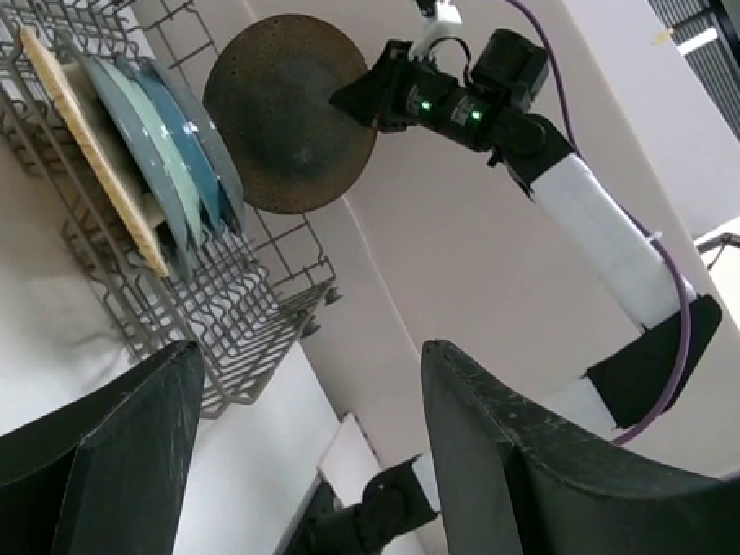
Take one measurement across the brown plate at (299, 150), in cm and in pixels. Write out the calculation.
True size ≈ 21.6 cm
Edge pixels: (259, 23), (334, 197)
Size in the image = sqrt((334 - 259)^2 + (197 - 23)^2) = 189 px
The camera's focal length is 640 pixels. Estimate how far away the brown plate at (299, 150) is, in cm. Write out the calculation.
Distance = focal length * true size / size in the image = 640 * 21.6 / 189 = 73.1 cm
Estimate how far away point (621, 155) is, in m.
0.822
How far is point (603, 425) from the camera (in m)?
0.573
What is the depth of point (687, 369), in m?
0.548
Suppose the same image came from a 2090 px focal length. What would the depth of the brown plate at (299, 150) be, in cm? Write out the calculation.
Distance = focal length * true size / size in the image = 2090 * 21.6 / 189 = 238.9 cm
